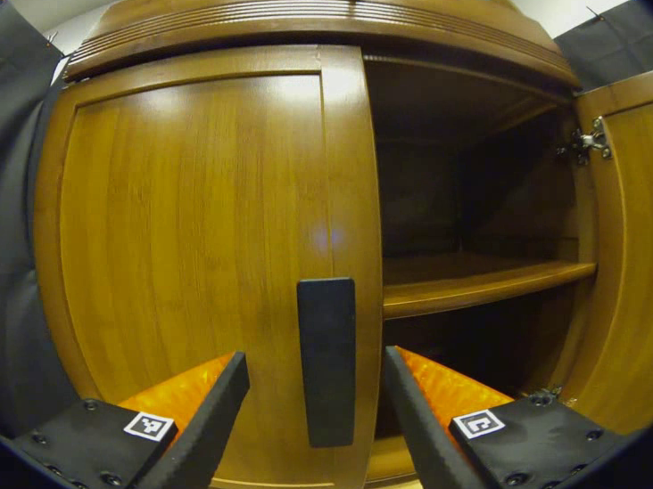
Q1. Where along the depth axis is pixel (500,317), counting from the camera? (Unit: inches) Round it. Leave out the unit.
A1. 15

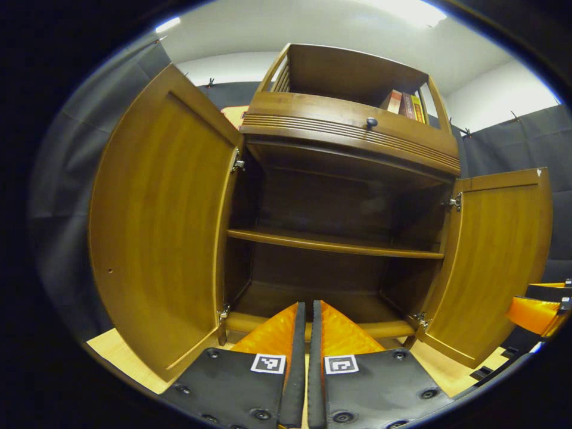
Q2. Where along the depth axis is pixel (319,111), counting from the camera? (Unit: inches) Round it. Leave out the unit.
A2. 14

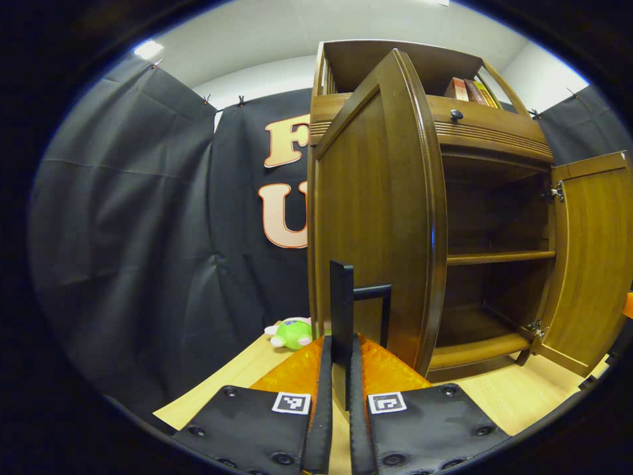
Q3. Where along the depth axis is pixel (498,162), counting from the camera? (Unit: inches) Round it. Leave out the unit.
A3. 10

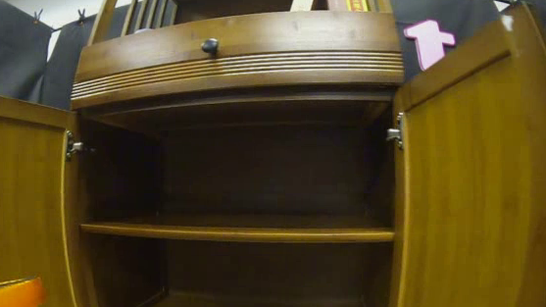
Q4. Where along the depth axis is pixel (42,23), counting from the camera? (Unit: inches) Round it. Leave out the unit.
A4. 39

